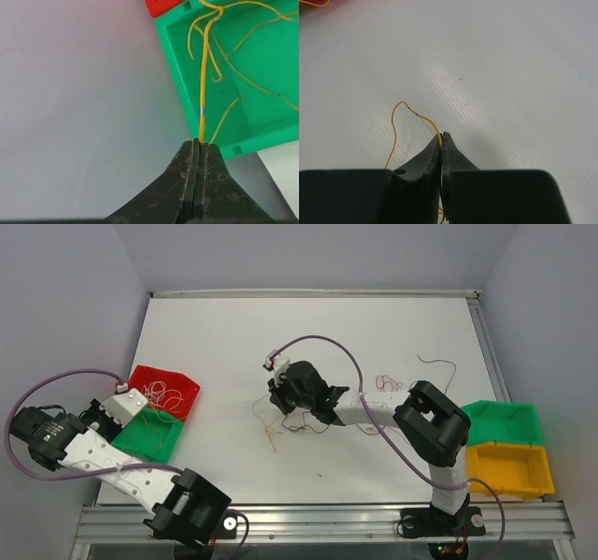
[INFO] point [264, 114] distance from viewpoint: 33 cm.
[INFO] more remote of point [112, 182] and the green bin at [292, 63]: The green bin at [292, 63].
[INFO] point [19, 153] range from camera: 23 cm.
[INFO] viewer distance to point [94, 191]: 25 cm.
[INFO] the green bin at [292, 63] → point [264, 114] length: 5 cm.
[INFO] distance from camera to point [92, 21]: 33 cm.
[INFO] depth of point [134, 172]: 28 cm.
